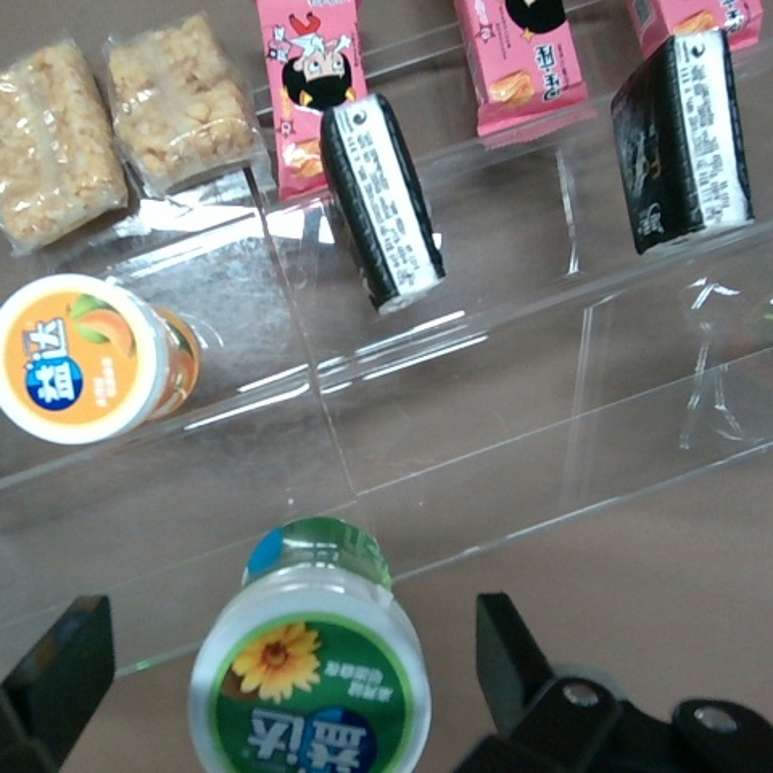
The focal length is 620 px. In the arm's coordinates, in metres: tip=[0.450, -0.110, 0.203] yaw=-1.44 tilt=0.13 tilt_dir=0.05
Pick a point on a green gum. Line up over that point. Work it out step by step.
Green gum: pixel (310, 685)
Spot straight below the gripper: (300, 600)
Offset right in the picture ~ 0.003 m
Offset up in the picture ~ -0.013 m
Picture right, in the arm's axes = (cos(yaw), sin(yaw)) = (cos(-1.44), sin(-1.44)) = (0.130, -0.991)
Picture up, in the arm's axes = (-sin(yaw), cos(yaw)) = (0.991, 0.130)
Move = offset right * picture right + offset up * picture up = 0.003 * (0.130, -0.991) + (-0.013) * (0.991, 0.130) = (-0.012, -0.005) m
Goal = tip + move = (0.450, -0.110) + (-0.012, -0.005) = (0.438, -0.115) m
Length of the move = sqrt((-0.012)**2 + (-0.005)**2) = 0.013 m
Lined up before the move (within 0.02 m)? 0.013 < 0.02, so yes
